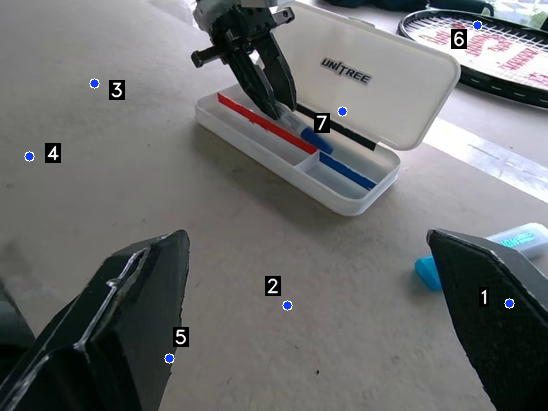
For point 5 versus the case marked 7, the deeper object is the case marked 7.
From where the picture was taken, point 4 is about 290 mm away.
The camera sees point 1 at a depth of 66 mm.
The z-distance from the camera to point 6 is 562 mm.
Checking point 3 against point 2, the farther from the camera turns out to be point 3.
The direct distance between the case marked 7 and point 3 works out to 278 mm.
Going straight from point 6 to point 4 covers 675 mm.
